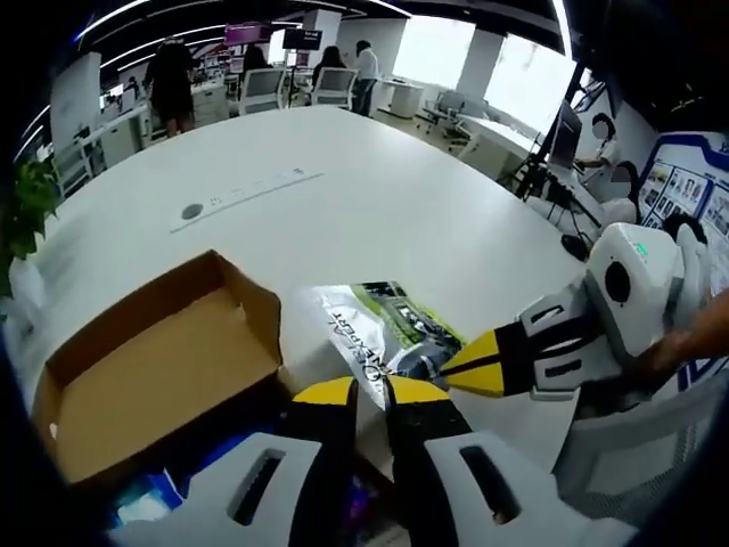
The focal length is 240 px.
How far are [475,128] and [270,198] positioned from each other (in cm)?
208.7

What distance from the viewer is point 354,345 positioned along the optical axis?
0.547 ft

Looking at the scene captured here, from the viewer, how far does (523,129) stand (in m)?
3.161

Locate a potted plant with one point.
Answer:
[30, 199]

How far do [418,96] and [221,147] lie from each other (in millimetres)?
4801

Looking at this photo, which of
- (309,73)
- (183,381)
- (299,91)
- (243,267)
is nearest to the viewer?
(183,381)

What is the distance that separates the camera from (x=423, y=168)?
535 mm

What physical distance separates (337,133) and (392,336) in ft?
2.060

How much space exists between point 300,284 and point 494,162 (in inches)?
114.70

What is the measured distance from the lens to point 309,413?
0.074 m

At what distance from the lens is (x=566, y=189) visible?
1.681ft

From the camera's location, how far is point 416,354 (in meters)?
0.170

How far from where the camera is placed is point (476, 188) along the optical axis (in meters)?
0.528

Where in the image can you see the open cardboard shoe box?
(148, 365)

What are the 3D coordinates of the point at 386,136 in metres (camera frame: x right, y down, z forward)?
(0.043, -0.418, 0.660)

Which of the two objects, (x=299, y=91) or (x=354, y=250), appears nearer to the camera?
(x=354, y=250)

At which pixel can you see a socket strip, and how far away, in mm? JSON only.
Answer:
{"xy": [246, 195], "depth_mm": 345}

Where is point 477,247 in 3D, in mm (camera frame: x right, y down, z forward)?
(171, -40, 366)

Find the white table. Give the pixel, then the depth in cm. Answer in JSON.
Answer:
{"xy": [377, 217], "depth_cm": 36.4}

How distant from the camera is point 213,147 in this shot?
463 mm

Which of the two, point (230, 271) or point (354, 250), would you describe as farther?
point (354, 250)
